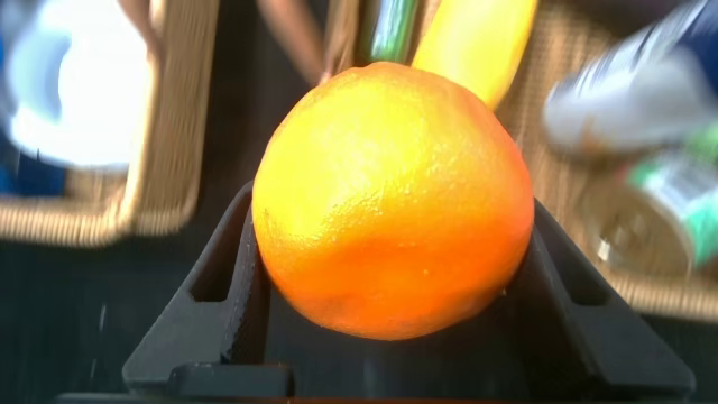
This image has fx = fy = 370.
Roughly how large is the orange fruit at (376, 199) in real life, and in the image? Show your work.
Real size ≈ 6.8 cm
Edges: (261, 166), (527, 243)
Size in pixels = √((527 − 261)² + (243 − 166)²) = 277 px
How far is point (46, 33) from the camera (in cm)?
20.8
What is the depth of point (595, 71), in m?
0.184
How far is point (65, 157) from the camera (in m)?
0.211
